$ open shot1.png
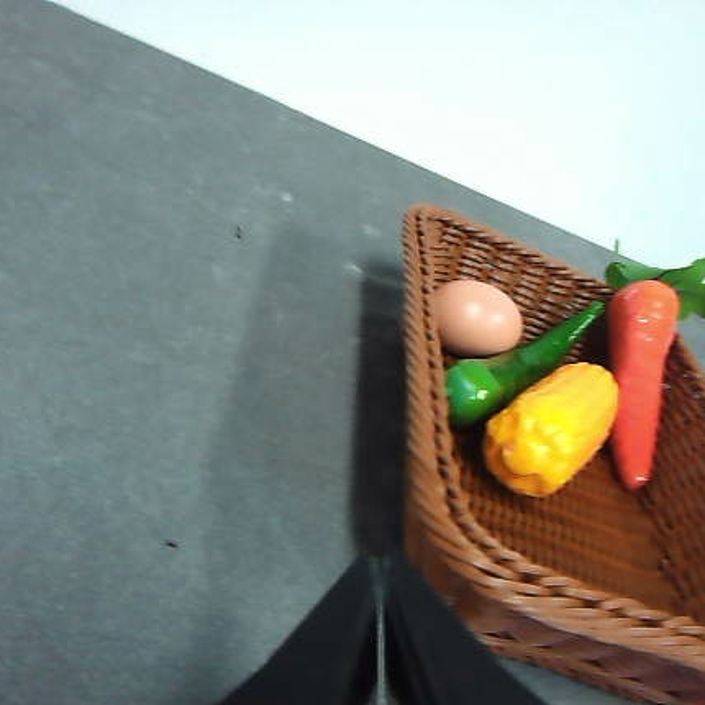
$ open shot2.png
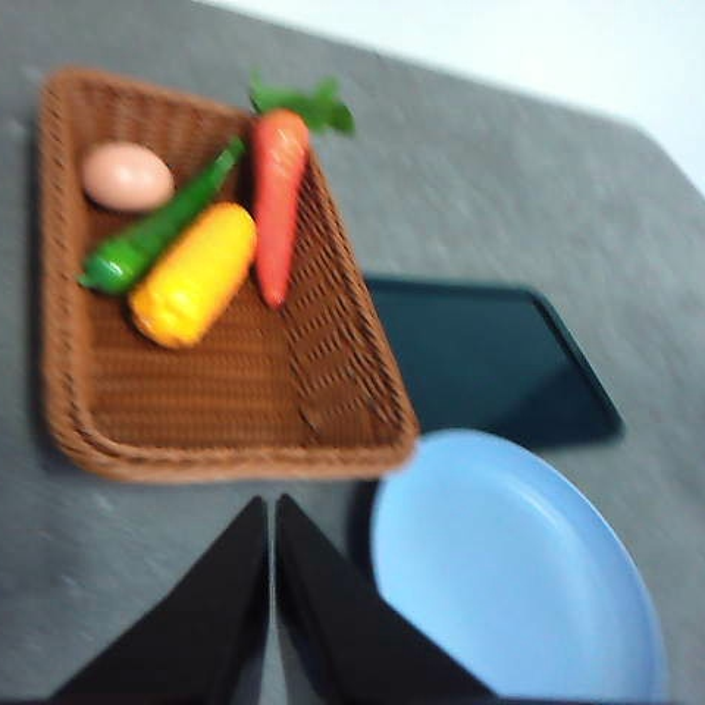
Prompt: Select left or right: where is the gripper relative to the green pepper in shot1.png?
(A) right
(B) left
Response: (B) left

